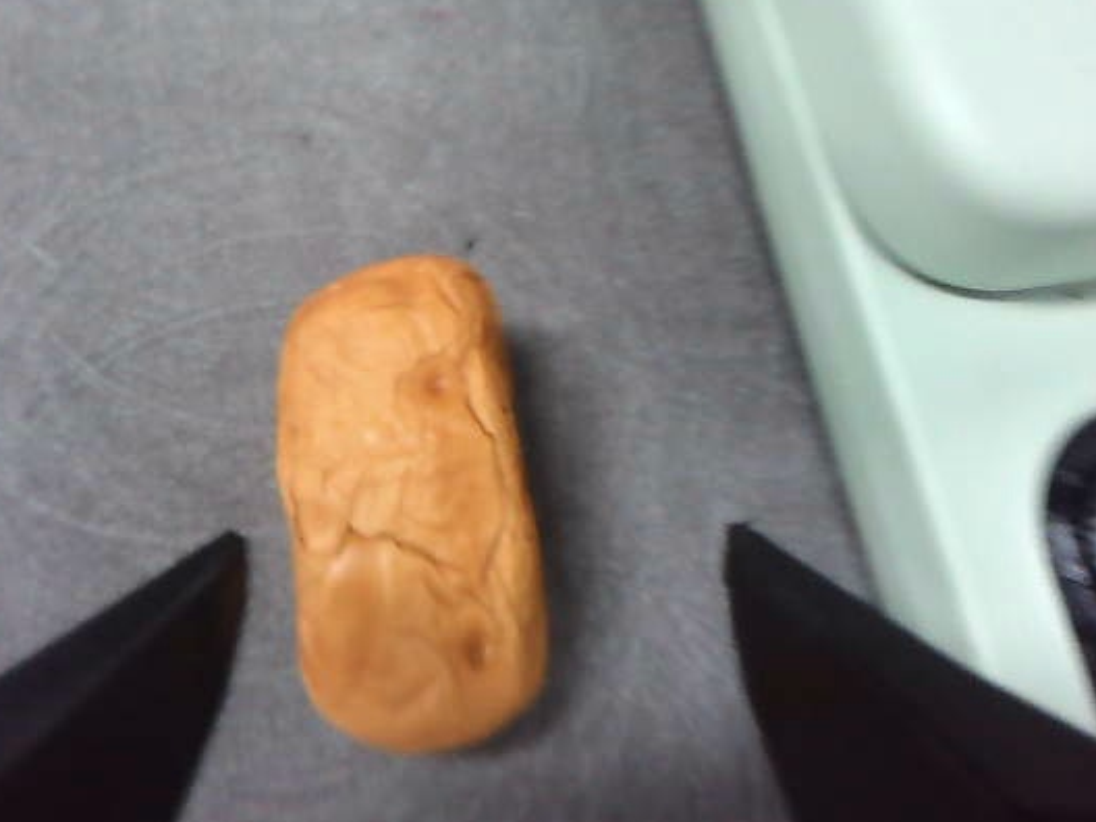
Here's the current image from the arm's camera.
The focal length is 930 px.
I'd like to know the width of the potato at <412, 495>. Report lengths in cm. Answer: 4 cm
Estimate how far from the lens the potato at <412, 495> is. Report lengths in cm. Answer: 16 cm
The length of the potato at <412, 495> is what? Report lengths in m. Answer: 0.09 m
